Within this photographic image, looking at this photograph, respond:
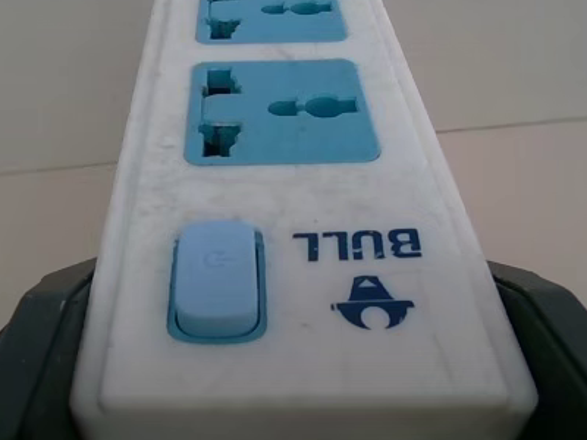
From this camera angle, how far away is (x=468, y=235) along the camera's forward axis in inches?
3.11

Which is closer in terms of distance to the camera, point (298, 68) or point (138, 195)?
point (138, 195)

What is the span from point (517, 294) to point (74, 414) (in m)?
0.056

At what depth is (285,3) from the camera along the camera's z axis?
0.124m

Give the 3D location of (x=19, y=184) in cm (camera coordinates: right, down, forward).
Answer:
(-6.9, -0.9, 14.0)

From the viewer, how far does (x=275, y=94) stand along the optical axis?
100 millimetres

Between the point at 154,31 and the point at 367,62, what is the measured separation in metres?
0.043

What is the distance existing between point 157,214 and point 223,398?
0.028m

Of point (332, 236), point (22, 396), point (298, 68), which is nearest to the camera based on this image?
point (22, 396)

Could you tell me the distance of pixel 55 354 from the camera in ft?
0.208

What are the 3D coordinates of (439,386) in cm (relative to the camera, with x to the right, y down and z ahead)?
(1.6, 1.8, 6.5)

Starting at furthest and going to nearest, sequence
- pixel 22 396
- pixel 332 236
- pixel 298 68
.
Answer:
pixel 298 68, pixel 332 236, pixel 22 396

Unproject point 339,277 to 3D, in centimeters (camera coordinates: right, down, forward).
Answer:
(0.6, 0.7, 7.3)

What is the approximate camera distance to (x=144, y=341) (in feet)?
0.217

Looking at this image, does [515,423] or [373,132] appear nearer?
[515,423]

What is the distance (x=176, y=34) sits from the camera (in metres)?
0.114

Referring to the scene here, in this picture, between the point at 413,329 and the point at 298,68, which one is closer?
the point at 413,329

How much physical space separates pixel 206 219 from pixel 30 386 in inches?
1.24

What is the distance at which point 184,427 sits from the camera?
6.4cm

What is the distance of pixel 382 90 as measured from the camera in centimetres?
10.2

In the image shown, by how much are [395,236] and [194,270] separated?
27mm

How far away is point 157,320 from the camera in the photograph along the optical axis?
0.068m

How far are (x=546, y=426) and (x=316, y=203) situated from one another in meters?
0.039
